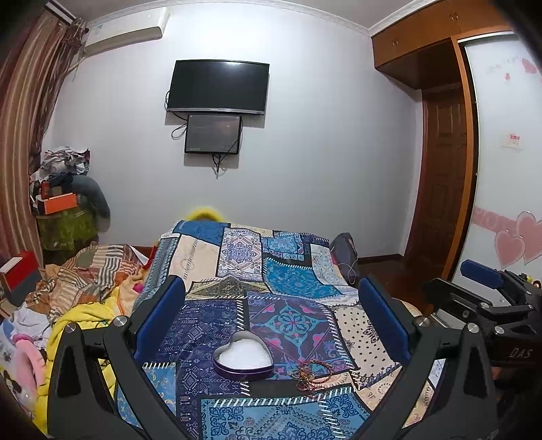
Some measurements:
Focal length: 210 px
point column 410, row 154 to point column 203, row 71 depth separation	62 centimeters
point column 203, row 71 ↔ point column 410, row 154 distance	211 centimeters
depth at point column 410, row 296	152 centimeters
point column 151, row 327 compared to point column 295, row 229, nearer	point column 151, row 327
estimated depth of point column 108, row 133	119 centimeters
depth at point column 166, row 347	30 centimeters
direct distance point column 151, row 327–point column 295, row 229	169 centimeters
